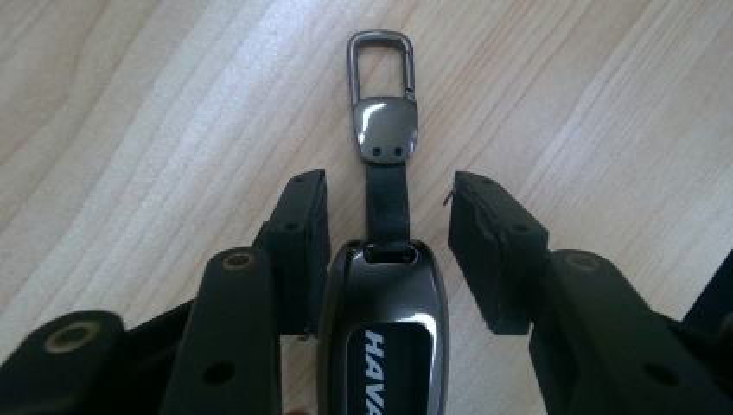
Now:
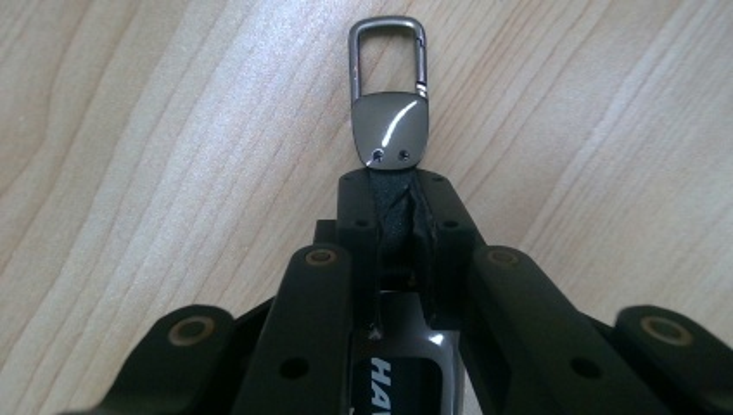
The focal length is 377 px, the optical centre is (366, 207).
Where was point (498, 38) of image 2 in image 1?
[487, 42]
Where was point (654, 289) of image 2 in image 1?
hidden
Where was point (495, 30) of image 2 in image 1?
[484, 35]
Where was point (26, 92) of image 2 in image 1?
[56, 51]
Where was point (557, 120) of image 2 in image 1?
[533, 115]
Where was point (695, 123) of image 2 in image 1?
[641, 127]
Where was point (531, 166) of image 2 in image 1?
[511, 153]
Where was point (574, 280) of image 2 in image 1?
hidden
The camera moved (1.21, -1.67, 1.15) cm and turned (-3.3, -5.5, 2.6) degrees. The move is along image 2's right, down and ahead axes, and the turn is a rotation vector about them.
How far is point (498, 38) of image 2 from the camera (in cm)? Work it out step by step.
In image 1: (487, 42)
Lens distortion: small
Without the rotation = (487, 42) rotated by (3.3, 5.5, -2.6) degrees = (524, 2)
Shift in y = 2 - 38 = -36 px
Pixels from centre = 2 - 207 = -205 px
Depth = (focal length × move down - pixels from centre × move ahead) / shift = (377 × (-1.67) - (-205) × 1.15) / (-36) = (-629.59 - (-235.75)) / (-36) = -393.84 / (-36) = 10.9 cm
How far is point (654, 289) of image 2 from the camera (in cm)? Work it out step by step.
In image 1: hidden, so can't triangulate
Depth ≈ 12.3 cm
